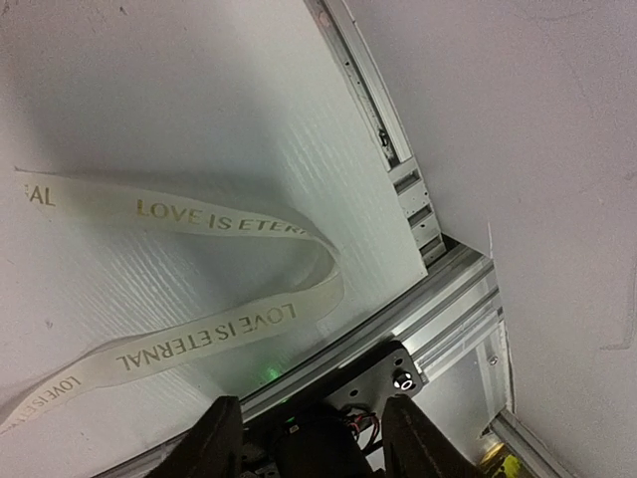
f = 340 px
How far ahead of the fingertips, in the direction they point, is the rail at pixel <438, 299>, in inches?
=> 5.3 in in the pointing direction.
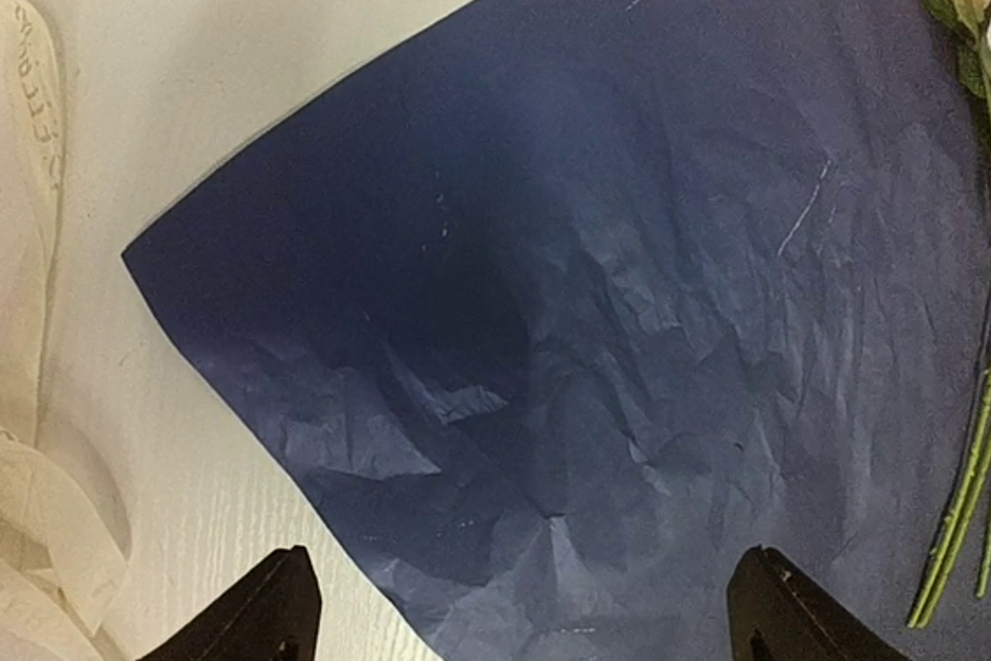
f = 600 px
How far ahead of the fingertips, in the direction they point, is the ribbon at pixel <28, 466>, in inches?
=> 1.5 in in the pointing direction.
